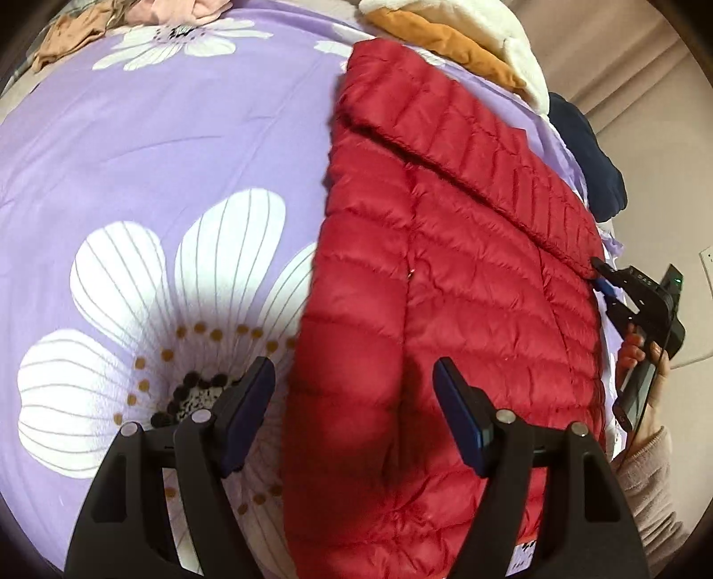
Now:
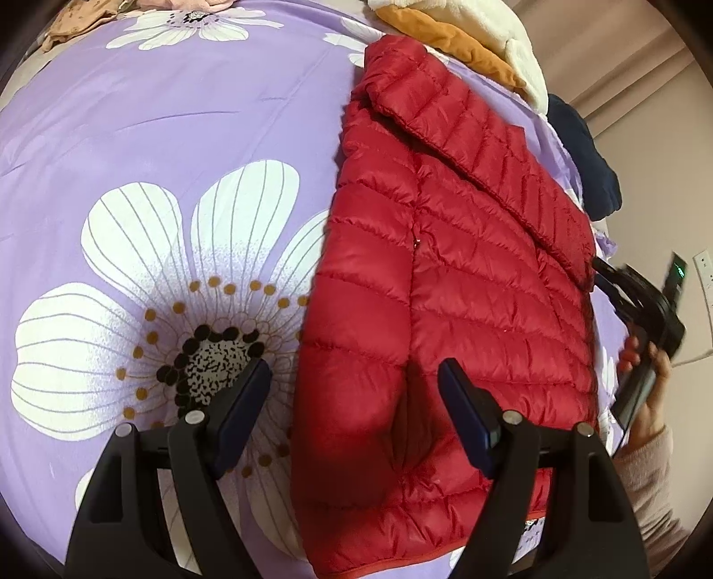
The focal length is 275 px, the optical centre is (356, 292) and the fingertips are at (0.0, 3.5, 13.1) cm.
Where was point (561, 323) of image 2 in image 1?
[566, 341]
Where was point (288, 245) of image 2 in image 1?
[274, 284]
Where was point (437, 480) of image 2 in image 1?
[430, 516]
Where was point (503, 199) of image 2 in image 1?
[505, 213]
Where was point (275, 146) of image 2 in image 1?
[261, 171]
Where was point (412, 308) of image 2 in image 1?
[406, 346]
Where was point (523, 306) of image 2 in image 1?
[525, 330]
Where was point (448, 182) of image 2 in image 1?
[445, 200]
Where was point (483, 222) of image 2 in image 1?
[484, 241]
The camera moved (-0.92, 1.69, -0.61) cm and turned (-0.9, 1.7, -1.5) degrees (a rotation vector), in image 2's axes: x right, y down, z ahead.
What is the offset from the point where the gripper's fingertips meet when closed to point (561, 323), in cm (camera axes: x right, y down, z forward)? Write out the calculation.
Match in image 1: (566, 341)
Lens distortion: too large to triangulate
Depth by eye ≈ 20.1 cm
Right of the camera ≈ 18.9 cm
Down from the camera ≈ 2.9 cm
Offset = (right, down, depth) - fingertips = (18.9, 2.9, 20.1) - (0.0, 3.5, 13.1) = (18.9, -0.6, 7.0) cm
If I closed now, would that point be between the fingertips? no
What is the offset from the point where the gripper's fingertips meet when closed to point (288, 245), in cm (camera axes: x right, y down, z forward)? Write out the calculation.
Match in image 1: (274, 284)
Lens distortion: small
Corrected for the turn = (274, 284) rotated by (0.9, -1.7, 1.5) degrees = (265, 277)
Disparity in y = 277 - 245 = 32 px
Pixels from centre = 277 - 292 = -15 px
Depth = (focal length * move down - pixels from centre * move ahead) / disparity = (275 * 1.69 - (-15) * (-0.61)) / 32 = (464.75 - 9.15) / 32 = 455.6 / 32 = 14.2 cm
Right of the camera = (x - centre x) * depth / focal length = (288 - 356) * 14.2 / 275 = -3.5 cm
Down from the camera = (y - centre y) * depth / focal length = (245 - 292) * 14.2 / 275 = -2.4 cm
Offset = (right, down, depth) - fingertips = (-3.5, -2.4, 14.2) - (0.0, 3.5, 13.1) = (-3.5, -5.9, 1.1) cm
If I closed now, would that point be between the fingertips? no
